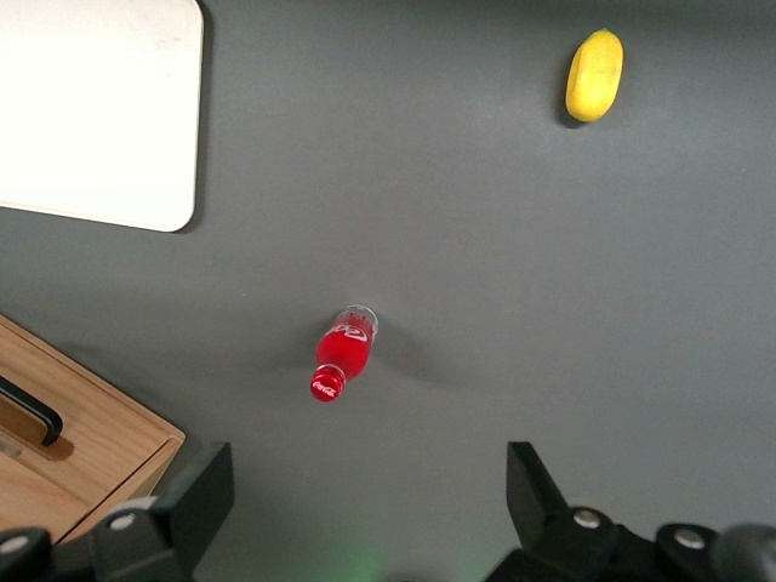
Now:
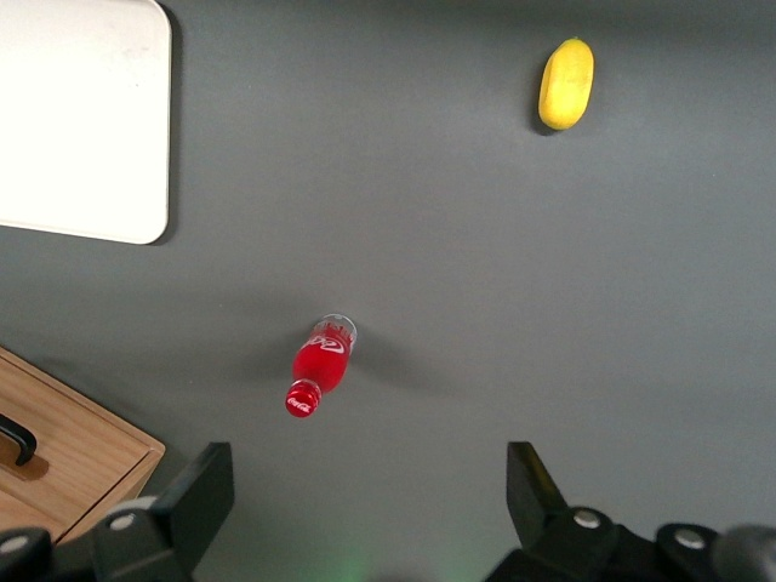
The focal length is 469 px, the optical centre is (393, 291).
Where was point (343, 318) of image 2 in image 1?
[365, 309]
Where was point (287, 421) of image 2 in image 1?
[308, 409]
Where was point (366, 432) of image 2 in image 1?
[385, 425]
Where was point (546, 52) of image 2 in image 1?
[575, 43]
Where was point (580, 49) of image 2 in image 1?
[609, 40]
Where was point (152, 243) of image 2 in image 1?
[178, 231]
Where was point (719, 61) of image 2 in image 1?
[751, 53]
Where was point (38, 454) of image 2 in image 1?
[63, 435]
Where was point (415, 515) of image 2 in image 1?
[432, 511]
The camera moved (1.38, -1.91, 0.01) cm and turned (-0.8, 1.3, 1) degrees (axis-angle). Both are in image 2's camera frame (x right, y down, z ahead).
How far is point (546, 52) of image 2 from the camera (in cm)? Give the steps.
Same point in image 1: (575, 43)
Lens distortion: small
Without the rotation = (575, 43) rotated by (0.8, -1.3, -1) degrees = (560, 34)
Shift in y = 34 - 52 = -18 px
Pixels from centre = 34 - 291 = -257 px
Depth = (focal length × move down - pixels from centre × move ahead) / shift = (469 × (-1.91) - (-257) × 0.01) / (-18) = (-895.79 - (-2.57)) / (-18) = -893.22 / (-18) = 49.6 cm
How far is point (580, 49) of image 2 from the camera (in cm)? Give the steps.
Same point in image 1: (609, 40)
Lens distortion: small
Without the rotation = (609, 40) rotated by (0.8, -1.3, -1) degrees = (593, 30)
Shift in y = 30 - 49 = -19 px
Pixels from centre = 30 - 291 = -261 px
Depth = (focal length × move down - pixels from centre × move ahead) / shift = (469 × (-1.91) - (-261) × 0.01) / (-19) = (-895.79 - (-2.61)) / (-19) = -893.18 / (-19) = 47.0 cm
